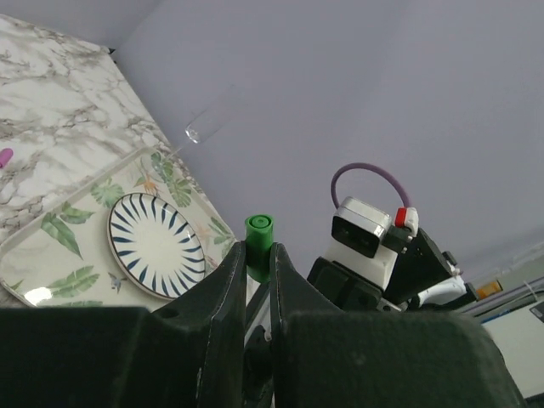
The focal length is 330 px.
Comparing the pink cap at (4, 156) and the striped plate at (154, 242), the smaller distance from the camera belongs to the pink cap.
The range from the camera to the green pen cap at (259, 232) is 14.0cm.
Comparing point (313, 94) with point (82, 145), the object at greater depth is point (313, 94).
